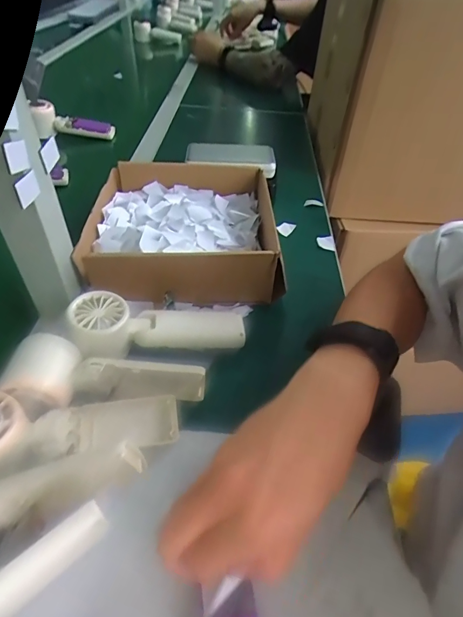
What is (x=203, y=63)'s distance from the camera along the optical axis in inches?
42.85

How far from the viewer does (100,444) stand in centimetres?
29.8

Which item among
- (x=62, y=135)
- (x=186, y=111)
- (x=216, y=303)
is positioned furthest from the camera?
(x=186, y=111)

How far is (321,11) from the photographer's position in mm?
766

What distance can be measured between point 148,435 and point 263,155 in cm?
48.3

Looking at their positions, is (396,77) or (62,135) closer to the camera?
(396,77)

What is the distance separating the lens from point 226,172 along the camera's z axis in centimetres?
51.2

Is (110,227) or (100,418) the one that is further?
(110,227)

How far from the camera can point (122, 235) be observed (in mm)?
437

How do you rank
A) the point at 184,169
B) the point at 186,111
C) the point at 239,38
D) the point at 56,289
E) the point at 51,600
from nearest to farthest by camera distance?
the point at 51,600
the point at 56,289
the point at 184,169
the point at 186,111
the point at 239,38

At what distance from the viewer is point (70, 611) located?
23.7 cm

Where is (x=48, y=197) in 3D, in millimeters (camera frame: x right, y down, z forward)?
(-162, -99, 342)

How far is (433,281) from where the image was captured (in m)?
0.308

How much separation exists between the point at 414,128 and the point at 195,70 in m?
0.932

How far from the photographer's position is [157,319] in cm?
36.8

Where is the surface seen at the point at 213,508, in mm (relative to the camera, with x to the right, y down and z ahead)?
(-9, 102, 197)

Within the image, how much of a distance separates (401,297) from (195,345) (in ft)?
0.617

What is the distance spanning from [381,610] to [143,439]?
19.3cm

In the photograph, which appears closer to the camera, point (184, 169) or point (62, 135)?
point (184, 169)

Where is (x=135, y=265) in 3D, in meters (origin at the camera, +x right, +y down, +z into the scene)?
(-0.096, -0.043, 0.387)

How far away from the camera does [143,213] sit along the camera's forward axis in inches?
18.97

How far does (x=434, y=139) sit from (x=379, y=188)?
16.3 cm

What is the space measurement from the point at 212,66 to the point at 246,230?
808 millimetres
